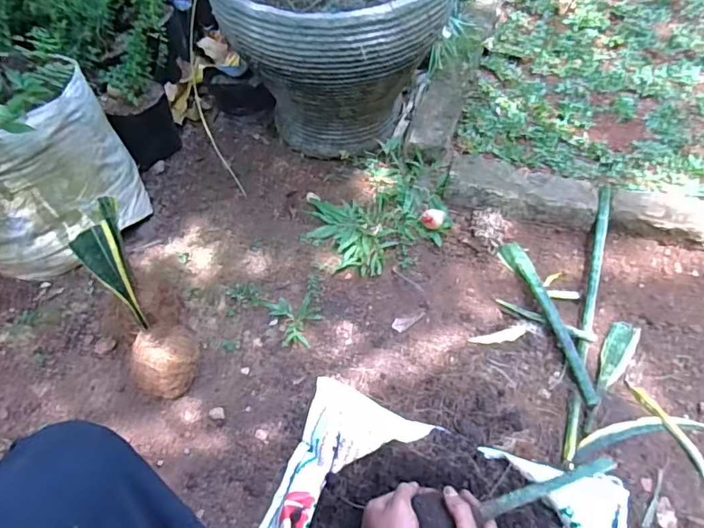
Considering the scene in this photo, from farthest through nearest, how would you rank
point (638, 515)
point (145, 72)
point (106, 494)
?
point (145, 72) > point (638, 515) > point (106, 494)

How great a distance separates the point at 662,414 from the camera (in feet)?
2.444

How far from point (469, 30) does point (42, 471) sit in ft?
3.975

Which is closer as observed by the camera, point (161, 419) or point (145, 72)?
point (161, 419)

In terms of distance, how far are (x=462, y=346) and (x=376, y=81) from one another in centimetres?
46.2

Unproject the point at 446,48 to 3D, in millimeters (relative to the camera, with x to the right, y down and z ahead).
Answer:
(207, -472, 1120)

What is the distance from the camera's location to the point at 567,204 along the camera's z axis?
896mm

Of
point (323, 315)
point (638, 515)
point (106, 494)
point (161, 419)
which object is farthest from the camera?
point (323, 315)

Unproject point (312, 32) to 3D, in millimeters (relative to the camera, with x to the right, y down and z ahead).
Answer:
(-58, -339, 742)

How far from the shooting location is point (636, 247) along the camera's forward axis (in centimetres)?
90.6

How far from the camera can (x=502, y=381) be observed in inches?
30.74

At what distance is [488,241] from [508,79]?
0.455m

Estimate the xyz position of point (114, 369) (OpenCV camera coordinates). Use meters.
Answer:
(-0.387, 0.171, 0.810)

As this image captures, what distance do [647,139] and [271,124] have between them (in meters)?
0.771

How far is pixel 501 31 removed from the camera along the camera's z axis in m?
1.256

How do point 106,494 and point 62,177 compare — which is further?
point 62,177

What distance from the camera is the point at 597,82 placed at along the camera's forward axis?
1140 millimetres

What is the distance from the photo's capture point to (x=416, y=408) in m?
0.752

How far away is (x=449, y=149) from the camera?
981 mm

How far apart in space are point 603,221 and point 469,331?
30.7 cm

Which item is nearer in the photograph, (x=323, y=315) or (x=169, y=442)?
(x=169, y=442)

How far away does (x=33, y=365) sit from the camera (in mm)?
802

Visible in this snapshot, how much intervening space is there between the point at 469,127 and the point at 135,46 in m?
0.651
